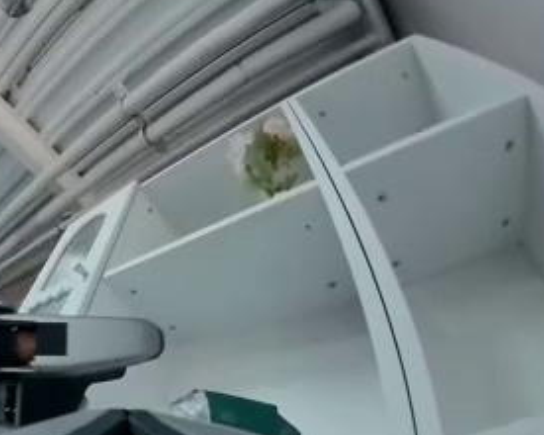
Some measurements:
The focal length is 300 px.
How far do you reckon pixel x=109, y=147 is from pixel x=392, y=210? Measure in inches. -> Approximately 56.9 inches
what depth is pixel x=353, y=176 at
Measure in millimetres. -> Approximately 405 millimetres
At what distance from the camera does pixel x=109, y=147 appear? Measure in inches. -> Approximately 56.0 inches
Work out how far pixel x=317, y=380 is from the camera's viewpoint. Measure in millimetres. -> Approximately 464 millimetres
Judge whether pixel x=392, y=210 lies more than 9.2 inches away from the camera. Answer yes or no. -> Yes
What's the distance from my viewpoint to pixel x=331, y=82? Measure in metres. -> Approximately 0.640 metres
